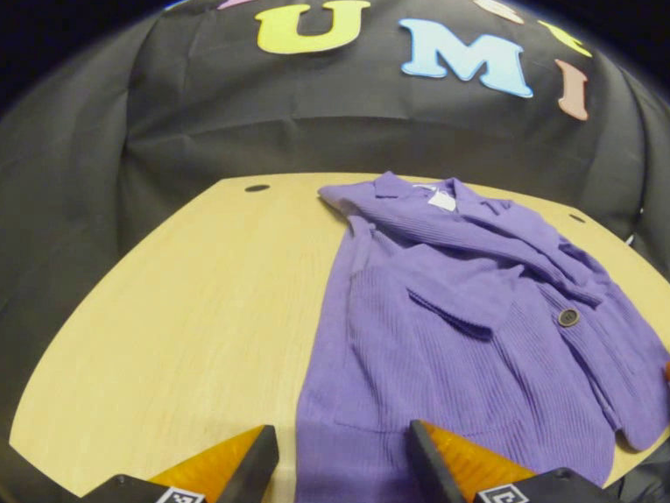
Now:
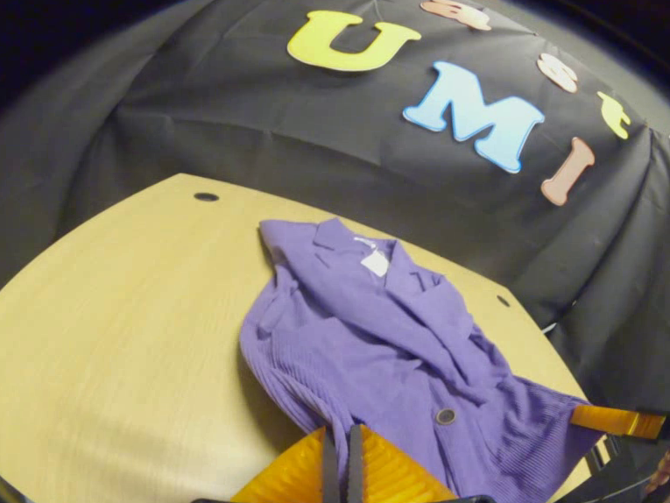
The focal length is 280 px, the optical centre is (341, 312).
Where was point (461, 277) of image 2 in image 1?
[529, 200]
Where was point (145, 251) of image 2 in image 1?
[215, 239]
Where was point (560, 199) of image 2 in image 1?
[581, 114]
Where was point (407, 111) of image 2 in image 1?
[405, 67]
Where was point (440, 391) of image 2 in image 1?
[553, 294]
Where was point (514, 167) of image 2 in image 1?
[527, 93]
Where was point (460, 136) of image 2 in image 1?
[464, 76]
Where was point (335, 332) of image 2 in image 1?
[428, 255]
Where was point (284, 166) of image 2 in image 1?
[318, 144]
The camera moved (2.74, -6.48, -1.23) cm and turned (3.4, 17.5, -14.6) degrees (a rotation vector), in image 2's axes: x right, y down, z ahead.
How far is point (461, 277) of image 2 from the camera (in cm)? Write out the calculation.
Match in image 1: (529, 200)
Lens distortion: too large to triangulate
Estimated depth: about 80.1 cm
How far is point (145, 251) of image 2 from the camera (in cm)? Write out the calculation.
Match in image 1: (215, 239)
Lens distortion: too large to triangulate
Estimated depth: about 34.7 cm
